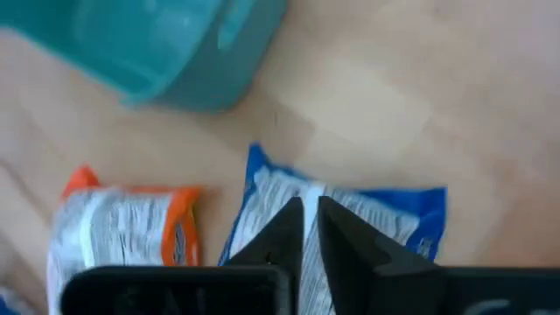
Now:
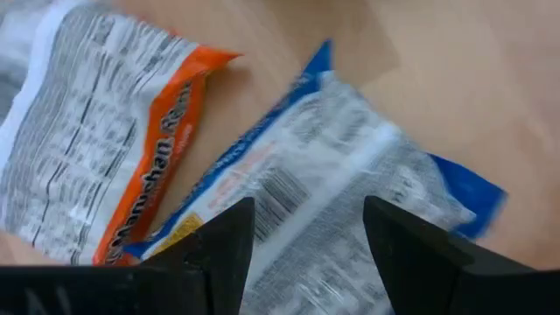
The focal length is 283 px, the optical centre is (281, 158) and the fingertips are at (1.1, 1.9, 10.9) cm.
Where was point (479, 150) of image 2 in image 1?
[409, 162]
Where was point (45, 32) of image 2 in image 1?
[84, 236]
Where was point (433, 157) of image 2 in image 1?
[364, 193]
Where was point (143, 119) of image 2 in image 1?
[159, 262]
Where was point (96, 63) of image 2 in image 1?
[118, 240]
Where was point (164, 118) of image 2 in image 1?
[174, 254]
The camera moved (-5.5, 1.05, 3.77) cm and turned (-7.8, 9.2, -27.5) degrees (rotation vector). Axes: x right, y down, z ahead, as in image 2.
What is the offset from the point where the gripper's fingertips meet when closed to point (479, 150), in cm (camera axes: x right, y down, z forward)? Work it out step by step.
Same point in image 1: (409, 162)
Lens distortion: small
Corrected for the turn = (409, 162) rotated by (7.8, -9.2, 27.5) degrees = (352, 171)
Disparity in x = 352 - 479 = -127 px
Pixels from centre = 352 - 281 = 71 px
Depth = (focal length × move right - pixels from centre × move ahead) / disparity = (283 × (-5.5) - 71 × 3.77) / (-127) = (-1556.5 - 267.67) / (-127) = -1824.17 / (-127) = 14.4 cm
Right of the camera = (x - centre x) × depth / focal length = (479 - 281) × 14.4 / 283 = 10.1 cm
Down from the camera = (y - centre y) × depth / focal length = (150 - 158) × 14.4 / 283 = -0.4 cm
Offset = (right, down, depth) - fingertips = (10.1, -0.4, 14.4) - (1.1, 1.9, 10.9) = (9.0, -2.3, 3.5) cm
Would closing now pinch that exact spot? no
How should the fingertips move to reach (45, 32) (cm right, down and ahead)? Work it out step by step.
Same point in image 1: (84, 236)
Lens distortion: small
Corrected for the turn = (84, 236) rotated by (7.8, -9.2, 27.5) degrees = (3, 81)
Disparity in y = 81 - 32 = 49 px
Pixels from centre = 81 - 158 = -77 px
Depth = (focal length × move down - pixels from centre × move ahead) / disparity = (283 × 1.05 - (-77) × 3.77) / 49 = (297.15 - (-290.29)) / 49 = 587.44 / 49 = 12.0 cm
Right of the camera ≈ -10.2 cm
Down from the camera ≈ -5.4 cm
Offset = (right, down, depth) - fingertips = (-10.2, -5.4, 12.0) - (1.1, 1.9, 10.9) = (-11.3, -7.3, 1.1) cm
Would closing now pinch that exact spot? no
